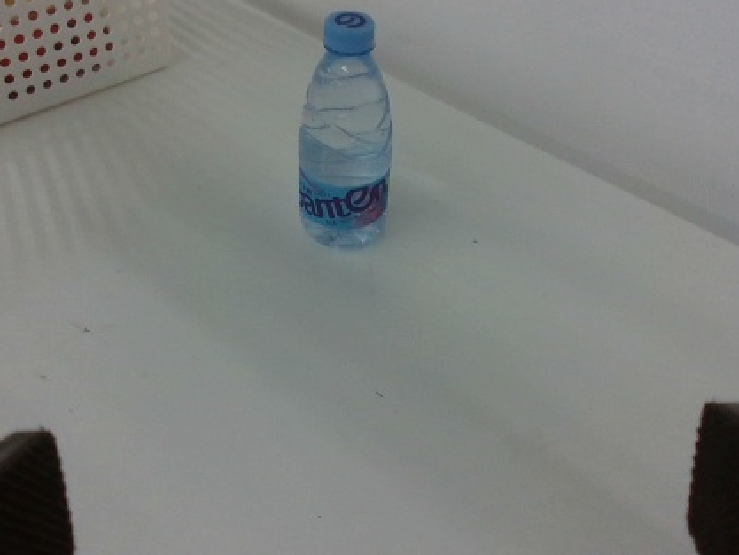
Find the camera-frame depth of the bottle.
around 51.6cm

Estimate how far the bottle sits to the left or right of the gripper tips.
1.1cm to the left

